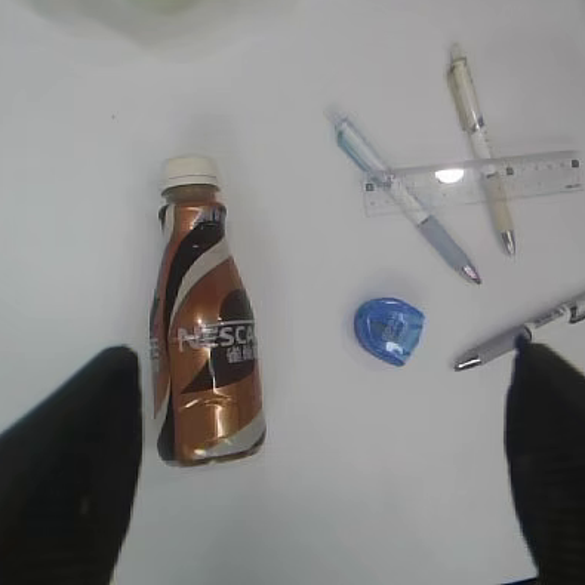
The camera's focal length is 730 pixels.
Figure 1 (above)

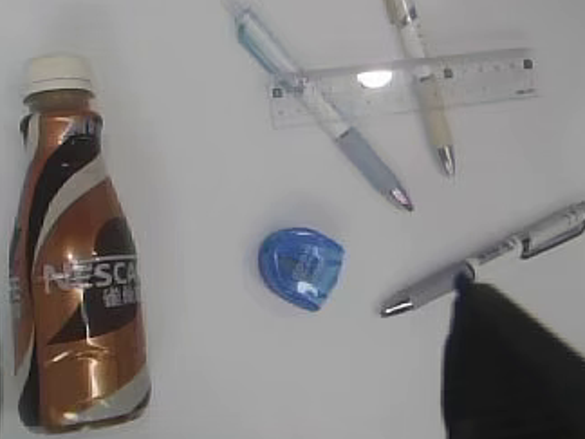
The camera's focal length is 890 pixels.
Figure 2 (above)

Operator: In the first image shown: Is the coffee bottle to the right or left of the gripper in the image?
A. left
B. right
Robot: A
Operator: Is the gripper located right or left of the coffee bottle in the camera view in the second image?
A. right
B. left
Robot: A
